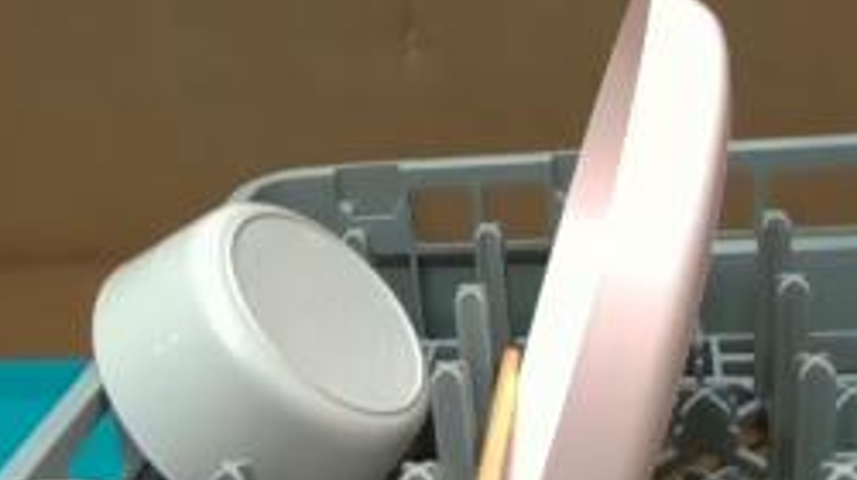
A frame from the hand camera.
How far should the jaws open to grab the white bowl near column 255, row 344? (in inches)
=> 4.0 inches
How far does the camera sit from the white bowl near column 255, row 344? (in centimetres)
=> 32.6 centimetres
